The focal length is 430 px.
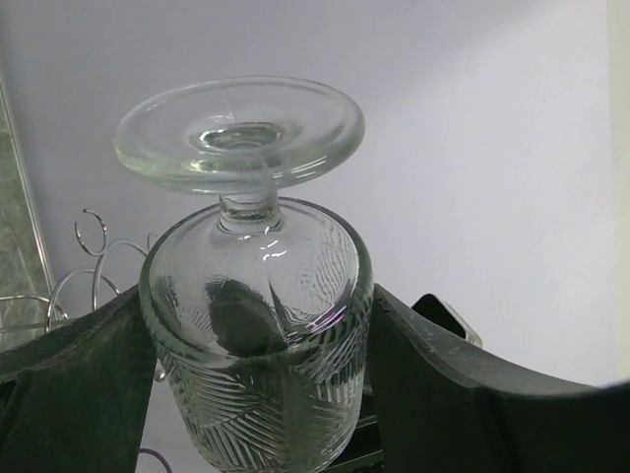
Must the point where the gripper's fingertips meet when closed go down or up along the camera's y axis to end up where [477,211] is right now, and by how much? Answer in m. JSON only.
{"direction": "up", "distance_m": 0.056}

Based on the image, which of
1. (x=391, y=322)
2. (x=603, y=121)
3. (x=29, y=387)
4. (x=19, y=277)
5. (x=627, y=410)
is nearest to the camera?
(x=627, y=410)

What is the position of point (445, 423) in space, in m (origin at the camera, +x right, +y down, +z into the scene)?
(0.023, 0.033, 0.077)

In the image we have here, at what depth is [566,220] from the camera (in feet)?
2.146

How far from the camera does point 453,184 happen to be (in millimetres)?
648

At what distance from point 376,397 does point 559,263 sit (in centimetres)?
63.7

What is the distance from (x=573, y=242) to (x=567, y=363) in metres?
0.189

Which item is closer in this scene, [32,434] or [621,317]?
[32,434]

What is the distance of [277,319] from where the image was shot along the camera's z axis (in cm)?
10.6

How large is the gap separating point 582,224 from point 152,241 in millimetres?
660

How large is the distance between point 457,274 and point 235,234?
0.605 meters

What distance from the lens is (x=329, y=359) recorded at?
0.367 ft

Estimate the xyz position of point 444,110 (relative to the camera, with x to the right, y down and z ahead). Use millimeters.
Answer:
(186, -182, 632)

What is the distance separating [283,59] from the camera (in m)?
0.627

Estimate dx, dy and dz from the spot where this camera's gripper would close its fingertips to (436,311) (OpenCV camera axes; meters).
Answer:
(0.093, 0.029, 0.124)

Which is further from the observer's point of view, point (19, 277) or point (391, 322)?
point (19, 277)

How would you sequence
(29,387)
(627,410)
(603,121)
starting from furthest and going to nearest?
(603,121) → (29,387) → (627,410)

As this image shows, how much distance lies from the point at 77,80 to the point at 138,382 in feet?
2.250

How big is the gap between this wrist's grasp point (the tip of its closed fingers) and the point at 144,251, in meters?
0.590

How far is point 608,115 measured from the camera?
63.1 centimetres

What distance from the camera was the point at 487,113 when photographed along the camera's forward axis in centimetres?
63.2

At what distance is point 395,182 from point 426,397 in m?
0.582

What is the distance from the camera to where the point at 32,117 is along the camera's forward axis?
0.653 metres

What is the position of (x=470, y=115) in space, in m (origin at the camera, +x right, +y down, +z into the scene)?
(0.223, -0.174, 0.633)

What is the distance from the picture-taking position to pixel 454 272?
66.8 cm

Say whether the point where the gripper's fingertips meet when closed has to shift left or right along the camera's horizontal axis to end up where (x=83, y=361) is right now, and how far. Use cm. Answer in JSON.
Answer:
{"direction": "left", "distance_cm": 2.9}
